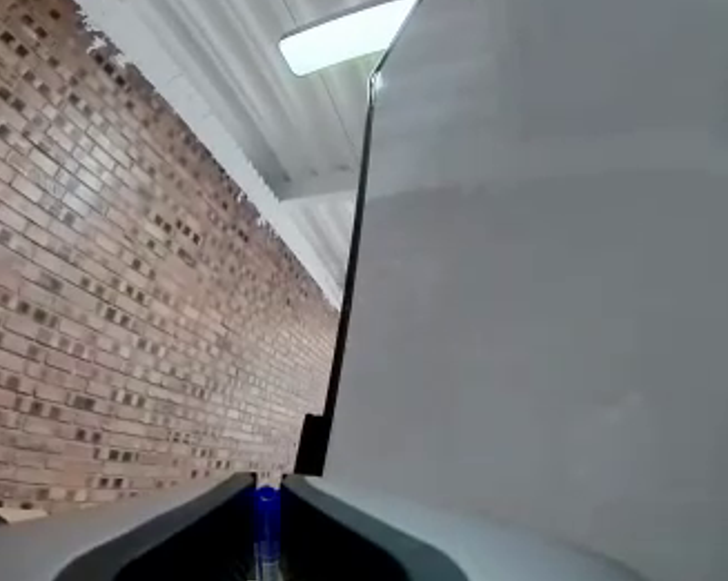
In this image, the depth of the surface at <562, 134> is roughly 17cm.
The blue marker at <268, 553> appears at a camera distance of 9cm.
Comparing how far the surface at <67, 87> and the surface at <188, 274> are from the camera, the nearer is the surface at <67, 87>.
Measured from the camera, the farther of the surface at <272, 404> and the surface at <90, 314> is the surface at <272, 404>.
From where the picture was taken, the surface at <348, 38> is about 116cm away.
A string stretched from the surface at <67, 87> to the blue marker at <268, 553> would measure 155cm.
